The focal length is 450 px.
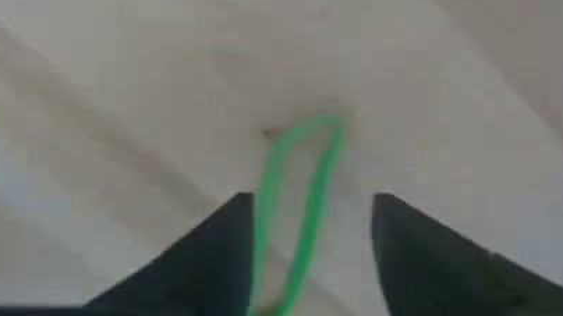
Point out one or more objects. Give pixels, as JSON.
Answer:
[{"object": "green rubber band", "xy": [293, 222]}]

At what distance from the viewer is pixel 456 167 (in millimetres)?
160

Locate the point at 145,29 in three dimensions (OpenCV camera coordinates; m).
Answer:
(-0.042, -0.040, 0.138)

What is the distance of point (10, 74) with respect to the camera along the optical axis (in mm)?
140

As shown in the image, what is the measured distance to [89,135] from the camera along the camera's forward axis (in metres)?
0.148

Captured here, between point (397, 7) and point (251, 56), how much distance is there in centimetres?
4.8

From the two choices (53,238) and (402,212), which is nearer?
(402,212)

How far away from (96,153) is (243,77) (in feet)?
0.181

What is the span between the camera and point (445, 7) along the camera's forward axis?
0.142 metres

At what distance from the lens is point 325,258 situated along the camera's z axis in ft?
0.552

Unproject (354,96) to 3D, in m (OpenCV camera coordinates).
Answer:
(0.024, -0.020, 0.149)

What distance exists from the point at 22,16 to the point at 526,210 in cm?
18.2

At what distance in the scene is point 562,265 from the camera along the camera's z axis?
176 mm

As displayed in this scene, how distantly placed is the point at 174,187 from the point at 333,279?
68mm

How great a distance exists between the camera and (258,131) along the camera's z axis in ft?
0.496

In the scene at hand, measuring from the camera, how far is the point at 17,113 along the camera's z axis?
0.472 feet

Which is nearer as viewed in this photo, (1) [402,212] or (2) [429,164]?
(1) [402,212]
